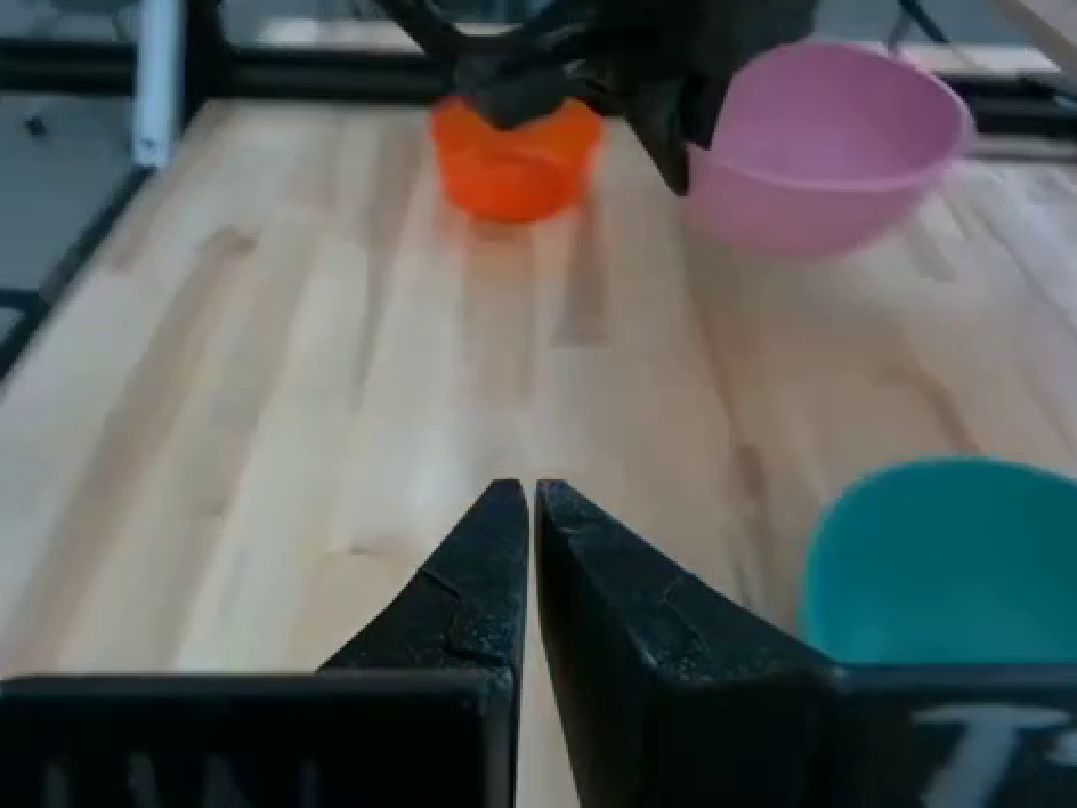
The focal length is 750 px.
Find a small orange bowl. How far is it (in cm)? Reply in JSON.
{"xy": [514, 172], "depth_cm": 46.4}
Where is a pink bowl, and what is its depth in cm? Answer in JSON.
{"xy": [845, 131], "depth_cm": 41.2}
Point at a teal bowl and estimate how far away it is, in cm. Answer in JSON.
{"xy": [982, 564], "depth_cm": 27.4}
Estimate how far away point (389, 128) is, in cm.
58.2
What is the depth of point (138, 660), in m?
0.281
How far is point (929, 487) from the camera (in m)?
0.266
